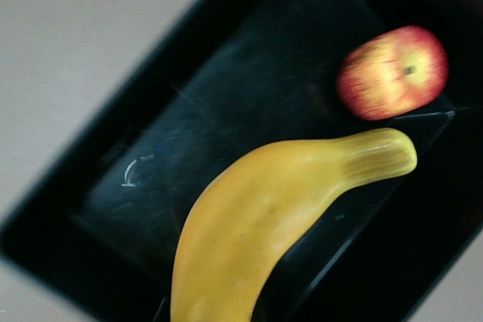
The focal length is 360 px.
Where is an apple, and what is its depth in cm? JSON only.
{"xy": [394, 71], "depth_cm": 25.7}
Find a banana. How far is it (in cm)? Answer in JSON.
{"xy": [252, 252], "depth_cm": 12.3}
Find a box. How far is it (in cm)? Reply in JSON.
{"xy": [60, 234], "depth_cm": 25.6}
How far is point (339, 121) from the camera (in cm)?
32.3
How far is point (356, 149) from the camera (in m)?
0.14
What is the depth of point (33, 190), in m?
0.18
